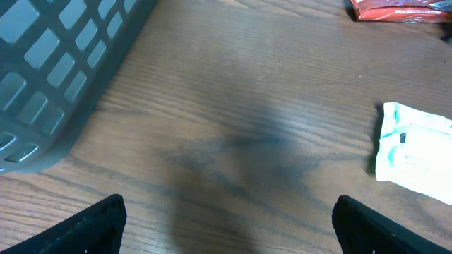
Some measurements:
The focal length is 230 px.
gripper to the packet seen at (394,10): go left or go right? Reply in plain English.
From the hand's current position, the packet seen at (394,10) is to the right.
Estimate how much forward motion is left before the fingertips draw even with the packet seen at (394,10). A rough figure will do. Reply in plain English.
The approach depth from the fingertips to the packet seen at (394,10) is about 26 centimeters.
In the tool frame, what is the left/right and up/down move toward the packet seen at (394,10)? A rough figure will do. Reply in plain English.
The sideways and vertical offset from the gripper's axis to the packet seen at (394,10) is 22 centimeters to the right and 8 centimeters up.
